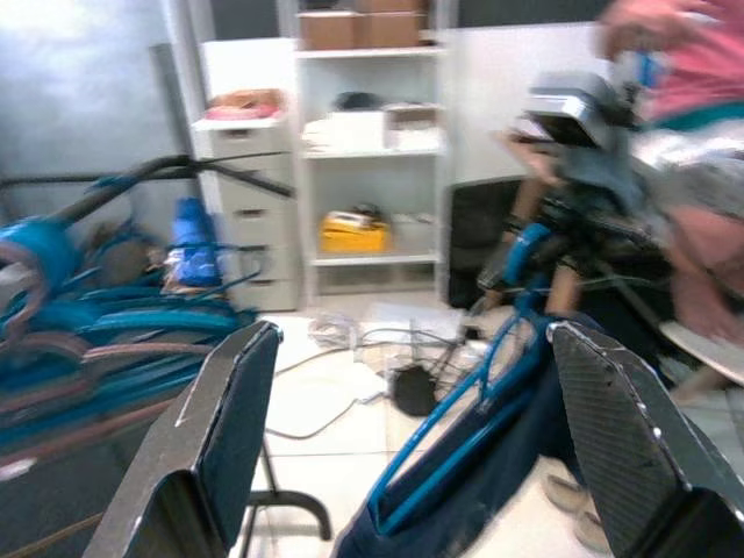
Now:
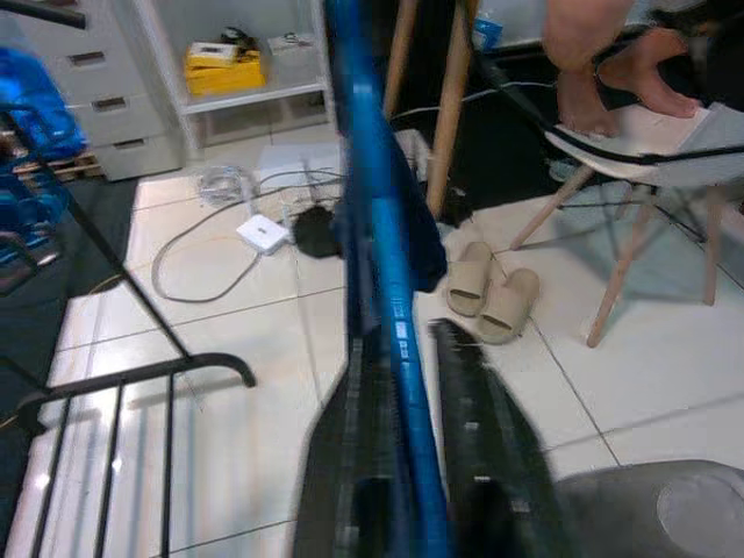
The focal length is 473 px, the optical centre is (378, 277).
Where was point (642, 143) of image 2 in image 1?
out of view
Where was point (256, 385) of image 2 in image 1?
[331, 539]
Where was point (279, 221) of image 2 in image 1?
[378, 373]
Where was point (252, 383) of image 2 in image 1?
[328, 535]
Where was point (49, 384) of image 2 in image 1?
hidden
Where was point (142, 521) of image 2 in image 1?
out of view
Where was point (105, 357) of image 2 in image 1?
hidden
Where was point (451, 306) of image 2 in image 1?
[549, 492]
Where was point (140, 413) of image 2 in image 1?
hidden
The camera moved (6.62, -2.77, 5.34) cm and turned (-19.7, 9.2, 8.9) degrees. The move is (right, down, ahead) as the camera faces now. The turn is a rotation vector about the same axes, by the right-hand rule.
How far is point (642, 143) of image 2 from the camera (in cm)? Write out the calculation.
Match in image 1: out of view, so can't triangulate
Depth ≈ 89.6 cm
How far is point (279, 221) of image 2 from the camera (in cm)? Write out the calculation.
Match in image 1: (378, 373)
Lens distortion: small
Corrected for the turn = (378, 373) rotated by (19.7, -9.2, -8.9) degrees = (304, 214)
Disparity in x = 304 - 279 = 25 px
Pixels from centre = 304 - 378 = -74 px
Depth = (focal length · move right - pixels from centre · move ahead) / disparity = (473 · 6.62 - (-74) · 5.34) / 25 = (3131.26 - (-395.16)) / 25 = 3526.42 / 25 = 141.1 cm
